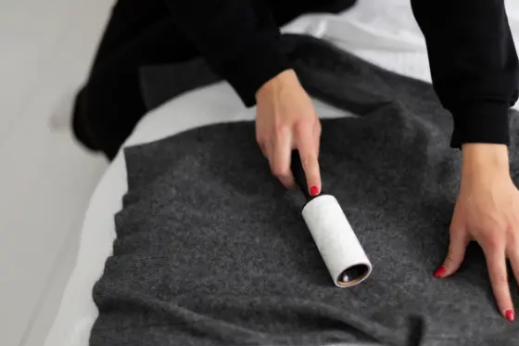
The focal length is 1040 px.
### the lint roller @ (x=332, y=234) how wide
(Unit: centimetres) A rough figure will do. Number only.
4

